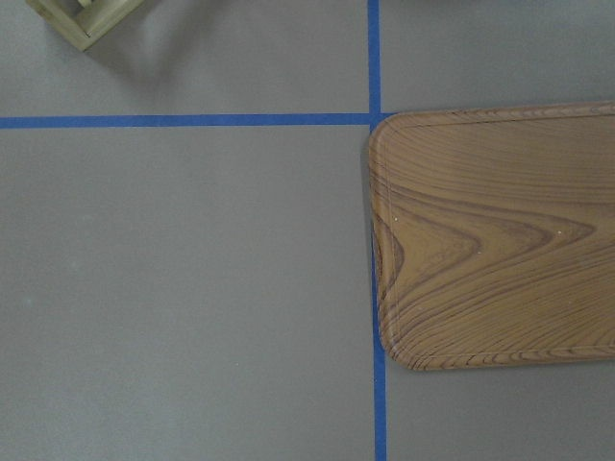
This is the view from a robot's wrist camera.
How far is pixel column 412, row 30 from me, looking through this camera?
It's roughly 389 millimeters from the lens.
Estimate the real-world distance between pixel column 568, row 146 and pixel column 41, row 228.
They're about 456 millimeters apart.
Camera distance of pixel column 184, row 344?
Roughly 386 millimeters.
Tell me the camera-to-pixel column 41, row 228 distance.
The camera is 390 millimeters from pixel column 41, row 228.
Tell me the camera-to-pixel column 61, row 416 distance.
Depth: 386 millimeters.
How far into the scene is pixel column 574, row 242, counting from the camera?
Depth: 371 millimeters.
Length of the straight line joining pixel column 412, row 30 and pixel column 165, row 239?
It comes to 282 millimeters.
